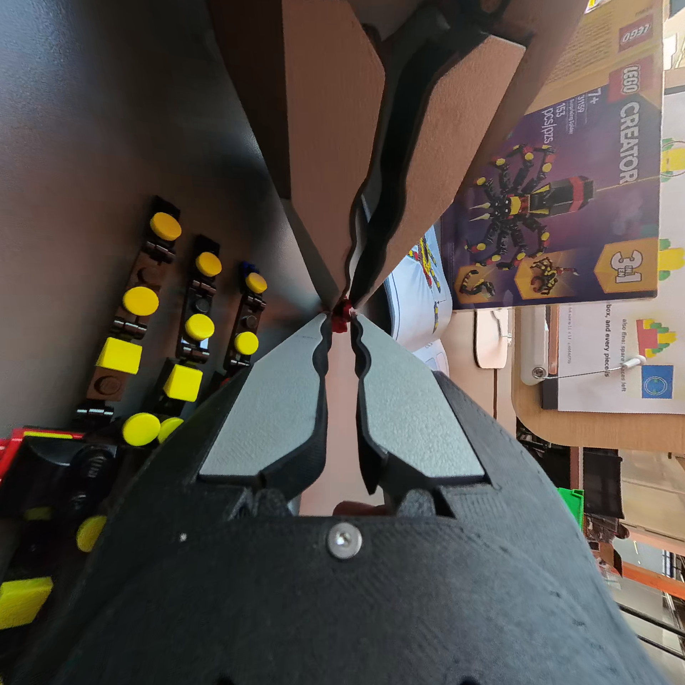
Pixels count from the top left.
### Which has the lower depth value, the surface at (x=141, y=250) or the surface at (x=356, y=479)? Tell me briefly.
I'd say the surface at (x=141, y=250).

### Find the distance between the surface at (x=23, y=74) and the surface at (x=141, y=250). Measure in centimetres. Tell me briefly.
It comes to 4.7cm.

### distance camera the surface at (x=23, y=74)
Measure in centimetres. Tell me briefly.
Roughly 7.1cm.

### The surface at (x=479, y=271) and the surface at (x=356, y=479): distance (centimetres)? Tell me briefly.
I get 19.8cm.

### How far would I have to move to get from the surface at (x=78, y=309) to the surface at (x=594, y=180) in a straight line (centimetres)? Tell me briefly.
It's about 29.4cm.

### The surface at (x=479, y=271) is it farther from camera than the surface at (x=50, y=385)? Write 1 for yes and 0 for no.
1

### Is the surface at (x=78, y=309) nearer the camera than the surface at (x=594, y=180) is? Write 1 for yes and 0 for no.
1

